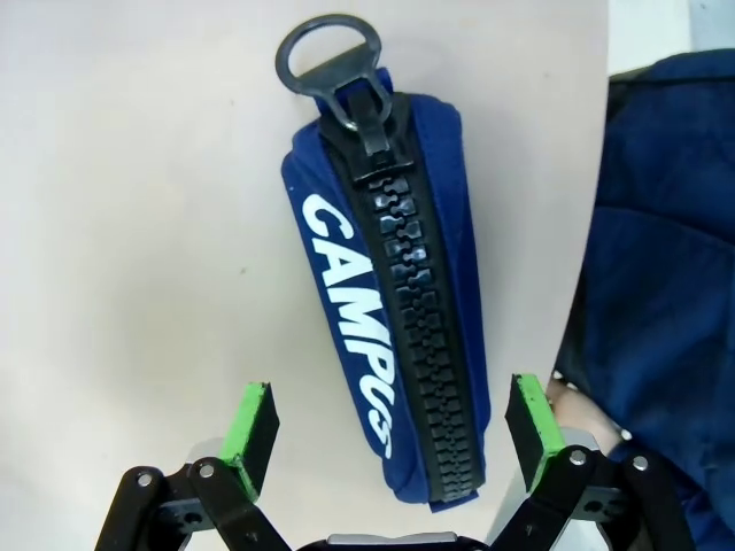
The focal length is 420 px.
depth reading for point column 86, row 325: 21.4 cm.
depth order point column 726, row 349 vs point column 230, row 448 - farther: Point column 726, row 349.
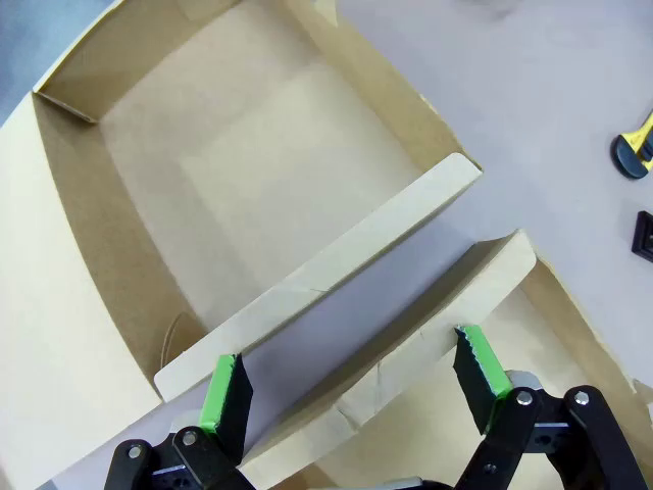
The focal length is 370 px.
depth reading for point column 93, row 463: 25.8 cm.
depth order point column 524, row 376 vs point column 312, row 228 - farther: Point column 312, row 228.
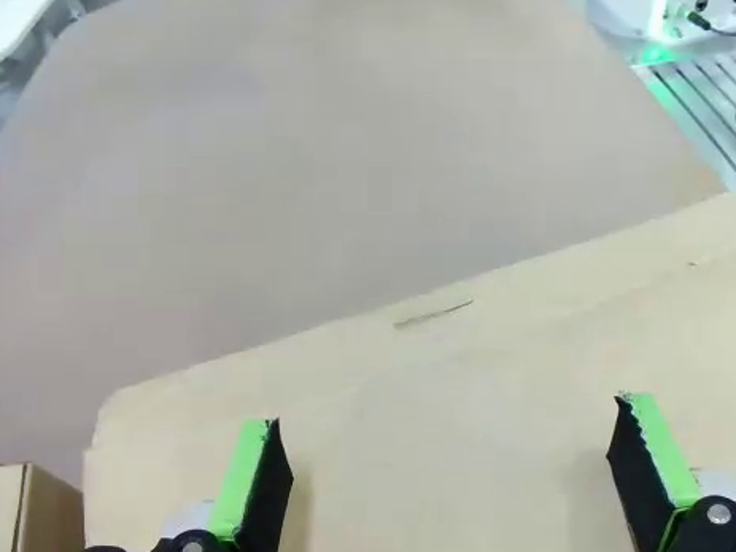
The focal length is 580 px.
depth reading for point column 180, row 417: 18.6 cm.
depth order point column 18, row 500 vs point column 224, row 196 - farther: Point column 224, row 196.
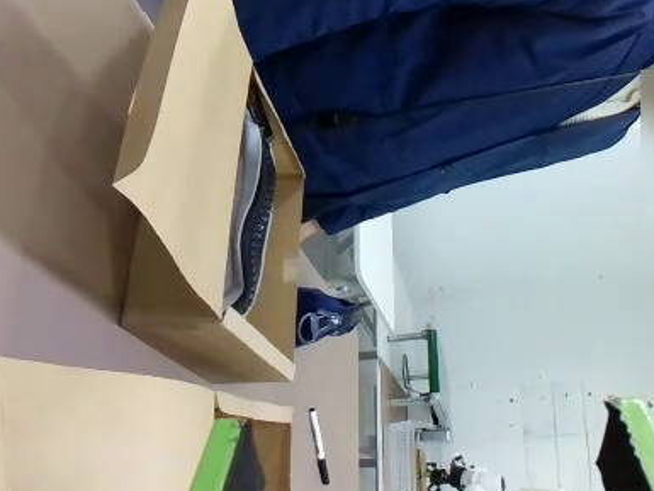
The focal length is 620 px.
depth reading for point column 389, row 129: 76.9 cm.
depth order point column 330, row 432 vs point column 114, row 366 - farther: Point column 330, row 432.
